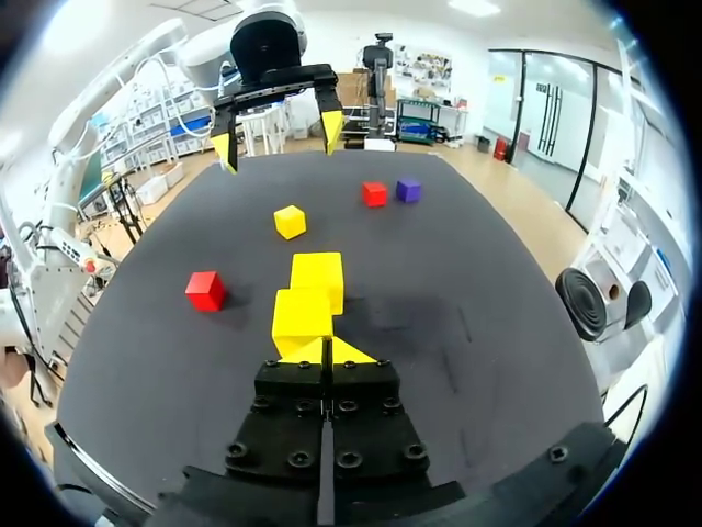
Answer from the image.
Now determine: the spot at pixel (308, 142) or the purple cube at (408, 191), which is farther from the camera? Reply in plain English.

That would be the spot at pixel (308, 142).

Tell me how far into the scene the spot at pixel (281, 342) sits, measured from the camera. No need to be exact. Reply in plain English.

About 11 centimeters.

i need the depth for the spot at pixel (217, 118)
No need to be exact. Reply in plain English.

It's 18 centimeters away.

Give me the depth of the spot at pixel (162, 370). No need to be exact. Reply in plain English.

16 centimeters.

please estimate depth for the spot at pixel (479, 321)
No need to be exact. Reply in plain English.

It's about 20 centimeters away.

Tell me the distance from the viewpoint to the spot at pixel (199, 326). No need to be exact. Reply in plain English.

20 centimeters.

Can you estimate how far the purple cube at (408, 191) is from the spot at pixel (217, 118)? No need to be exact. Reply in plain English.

30 centimeters or so.

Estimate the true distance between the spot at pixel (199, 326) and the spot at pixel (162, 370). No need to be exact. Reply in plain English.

I get 6 centimeters.

